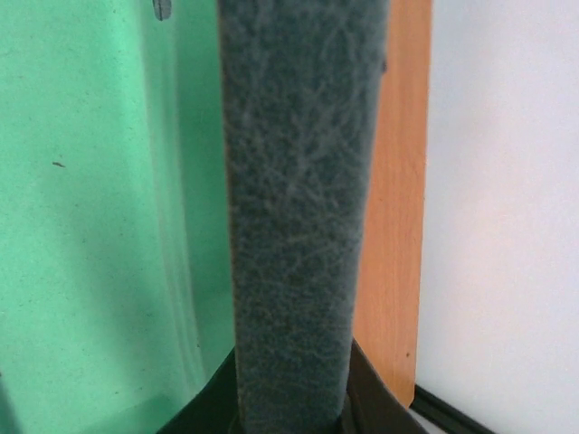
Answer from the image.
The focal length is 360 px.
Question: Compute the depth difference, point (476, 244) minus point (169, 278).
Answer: 27.0 centimeters

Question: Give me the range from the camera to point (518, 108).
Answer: 30.0 centimeters

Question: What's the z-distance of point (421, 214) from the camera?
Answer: 35.8 centimeters

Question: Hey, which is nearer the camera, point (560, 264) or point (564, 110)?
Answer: point (564, 110)

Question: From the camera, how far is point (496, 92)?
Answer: 30.6 centimeters

